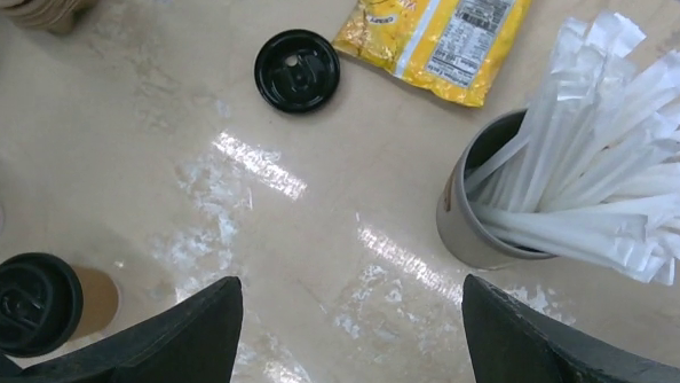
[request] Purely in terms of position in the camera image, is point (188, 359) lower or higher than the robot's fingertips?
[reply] Lower.
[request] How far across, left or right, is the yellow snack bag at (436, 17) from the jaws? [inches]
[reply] 3.3 in to the right.
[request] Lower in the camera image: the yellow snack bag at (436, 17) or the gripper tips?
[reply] The gripper tips.
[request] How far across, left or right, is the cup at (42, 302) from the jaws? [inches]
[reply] 10.2 in to the left.
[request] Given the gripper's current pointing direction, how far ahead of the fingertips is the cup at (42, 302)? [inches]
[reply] Approx. 4.3 in.
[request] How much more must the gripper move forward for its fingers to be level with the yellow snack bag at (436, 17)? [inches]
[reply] Approx. 15.0 in.
